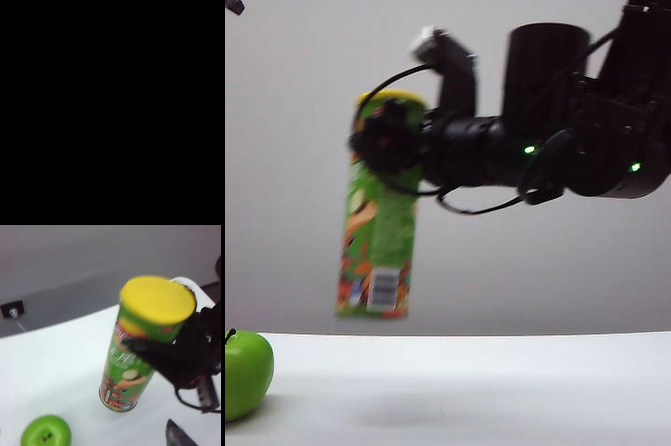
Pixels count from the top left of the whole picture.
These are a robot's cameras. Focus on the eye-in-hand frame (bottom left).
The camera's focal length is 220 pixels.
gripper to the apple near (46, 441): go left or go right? Left, that's it.
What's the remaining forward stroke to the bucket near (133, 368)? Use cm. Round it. 15 cm in the pointing direction.
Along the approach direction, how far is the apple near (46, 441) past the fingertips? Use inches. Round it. About 6 in, forward only.
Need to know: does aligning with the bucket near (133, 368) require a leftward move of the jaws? nope
